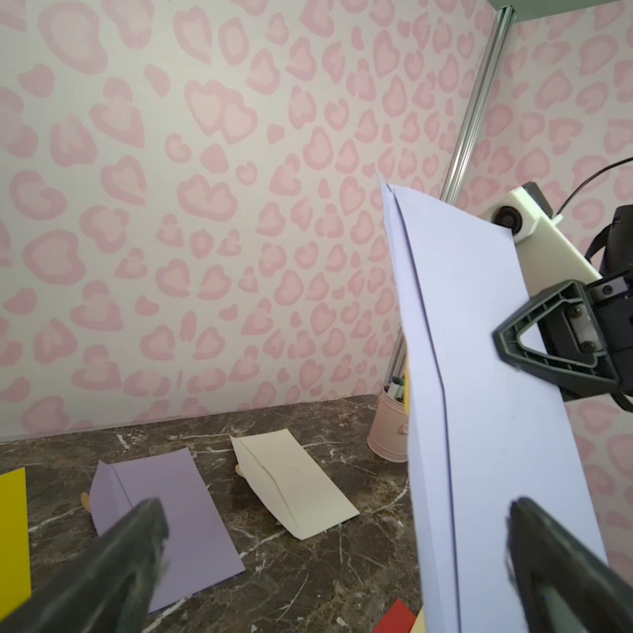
Required end-effector translation to the purple envelope at (202,561)?
[1] right 15 cm, then up 33 cm, then forward 18 cm [2] left 15 cm, then up 33 cm, then forward 18 cm [3] left 15 cm, then down 33 cm, then forward 18 cm [4] right 15 cm, then down 33 cm, then forward 18 cm
[3]
